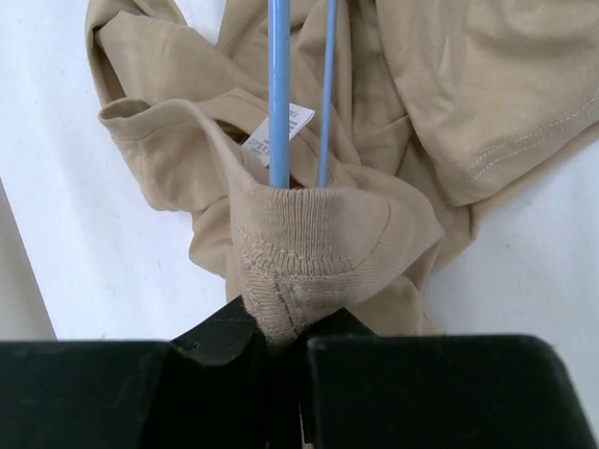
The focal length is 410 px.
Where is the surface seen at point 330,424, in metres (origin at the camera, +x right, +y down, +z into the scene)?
(0.002, 0.015, 0.030)

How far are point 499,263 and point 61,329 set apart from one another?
1.791 feet

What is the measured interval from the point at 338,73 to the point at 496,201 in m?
0.103

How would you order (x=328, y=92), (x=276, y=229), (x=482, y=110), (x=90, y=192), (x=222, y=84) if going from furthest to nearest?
(x=90, y=192), (x=222, y=84), (x=328, y=92), (x=482, y=110), (x=276, y=229)

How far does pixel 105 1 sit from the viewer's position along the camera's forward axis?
0.273 metres

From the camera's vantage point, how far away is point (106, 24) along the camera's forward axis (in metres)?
0.273

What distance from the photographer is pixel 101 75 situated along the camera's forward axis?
0.946 ft

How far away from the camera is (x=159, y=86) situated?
258 mm

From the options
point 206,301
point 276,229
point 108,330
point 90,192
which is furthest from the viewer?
point 108,330

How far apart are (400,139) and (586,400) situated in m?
0.169

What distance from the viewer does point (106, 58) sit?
0.943 ft

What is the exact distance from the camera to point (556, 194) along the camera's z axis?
0.194 metres

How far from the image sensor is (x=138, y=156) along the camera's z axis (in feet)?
0.866

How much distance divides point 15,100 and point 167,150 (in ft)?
1.033

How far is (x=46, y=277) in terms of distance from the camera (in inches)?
20.56

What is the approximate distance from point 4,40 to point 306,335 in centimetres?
51.3

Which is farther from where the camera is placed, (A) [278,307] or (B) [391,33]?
(B) [391,33]

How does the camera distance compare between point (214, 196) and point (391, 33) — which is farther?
point (214, 196)

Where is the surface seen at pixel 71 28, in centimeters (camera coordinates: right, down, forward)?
(-20.3, -17.4, 36.3)

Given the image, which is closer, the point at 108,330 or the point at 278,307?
the point at 278,307

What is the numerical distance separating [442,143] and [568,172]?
0.062m

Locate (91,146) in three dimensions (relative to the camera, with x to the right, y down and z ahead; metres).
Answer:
(-0.201, -0.075, 0.394)

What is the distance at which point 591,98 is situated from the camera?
16.7cm
